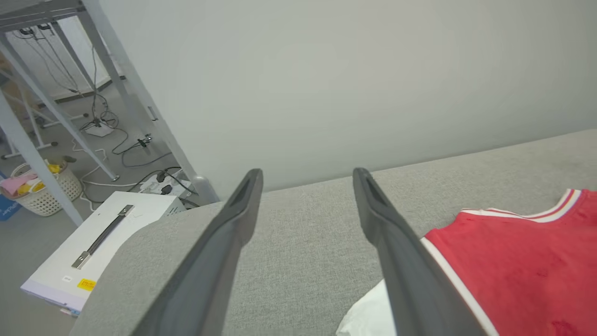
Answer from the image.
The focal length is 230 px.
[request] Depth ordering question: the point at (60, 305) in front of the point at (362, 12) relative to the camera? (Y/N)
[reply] N
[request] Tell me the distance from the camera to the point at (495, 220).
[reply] 24.2 centimeters
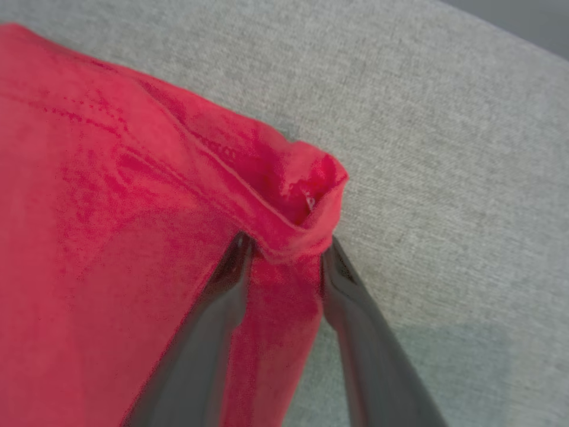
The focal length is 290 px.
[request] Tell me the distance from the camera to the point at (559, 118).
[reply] 10.7 centimeters
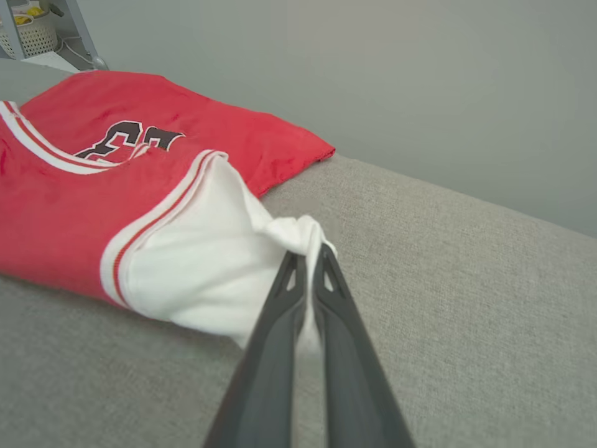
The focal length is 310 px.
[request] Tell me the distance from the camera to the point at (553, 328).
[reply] 21.4 centimeters
